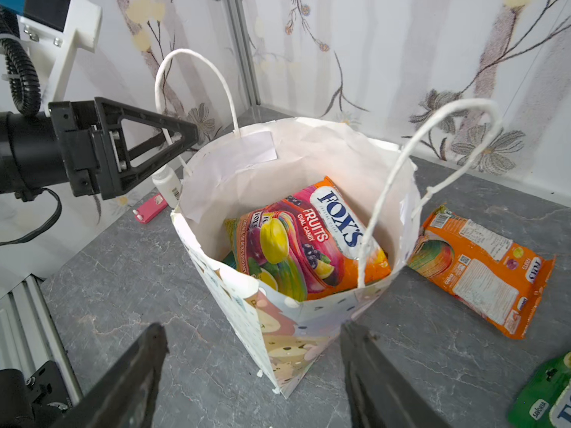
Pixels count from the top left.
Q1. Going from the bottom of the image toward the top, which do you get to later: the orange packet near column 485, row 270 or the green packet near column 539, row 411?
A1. the orange packet

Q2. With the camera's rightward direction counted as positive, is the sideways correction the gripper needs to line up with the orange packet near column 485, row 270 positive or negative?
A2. positive

